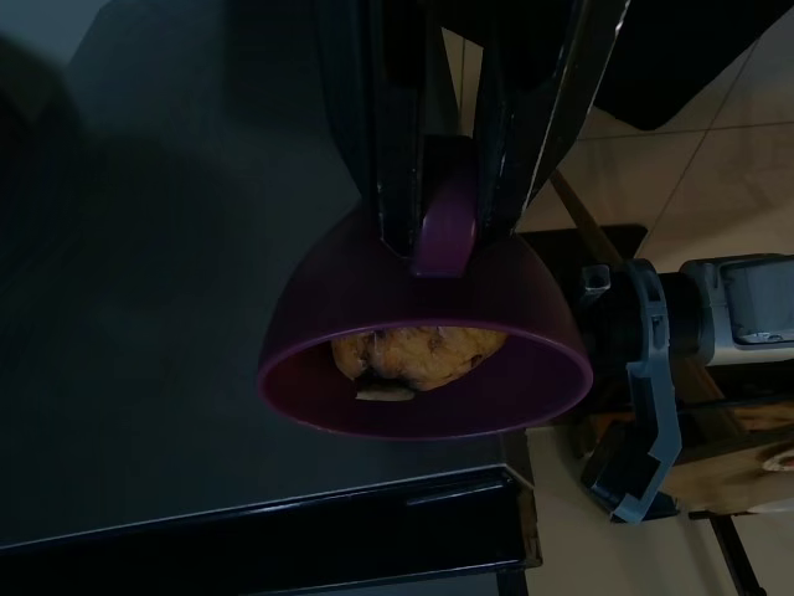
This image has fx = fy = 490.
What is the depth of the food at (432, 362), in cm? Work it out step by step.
Actual size ≈ 4.7 cm
Opposite edges: (339, 368), (484, 359)
Size in pixels = √((484 − 339)² + (368 − 359)²) = 145 px
Distance from the camera = focal length × actual size / size in pixels = 490 × 4.7 / 145 = 15.9 cm
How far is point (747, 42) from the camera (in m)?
0.89
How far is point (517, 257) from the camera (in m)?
0.10
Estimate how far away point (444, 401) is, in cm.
17.4
